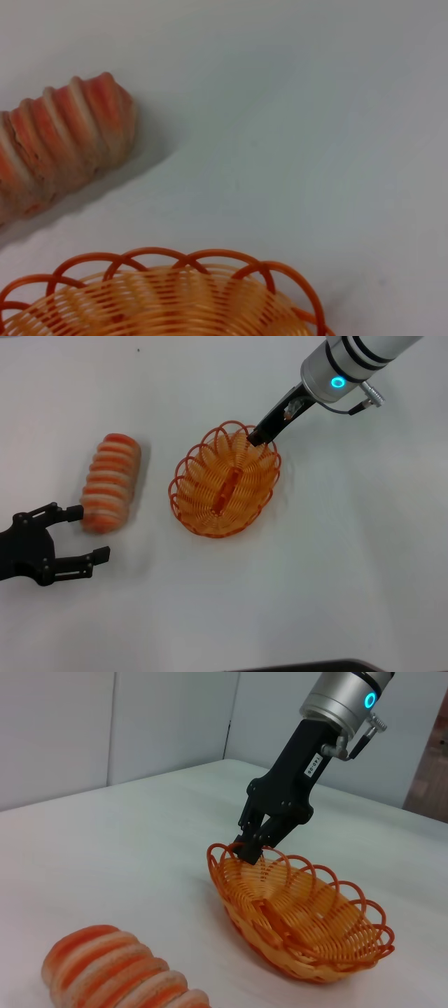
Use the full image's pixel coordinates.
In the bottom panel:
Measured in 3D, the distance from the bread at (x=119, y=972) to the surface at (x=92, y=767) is 40 centimetres.
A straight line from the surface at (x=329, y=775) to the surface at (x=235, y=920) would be 56 centimetres long.
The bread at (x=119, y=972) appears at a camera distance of 23 centimetres.
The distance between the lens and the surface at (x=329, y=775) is 84 centimetres.
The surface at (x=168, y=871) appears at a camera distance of 44 centimetres.
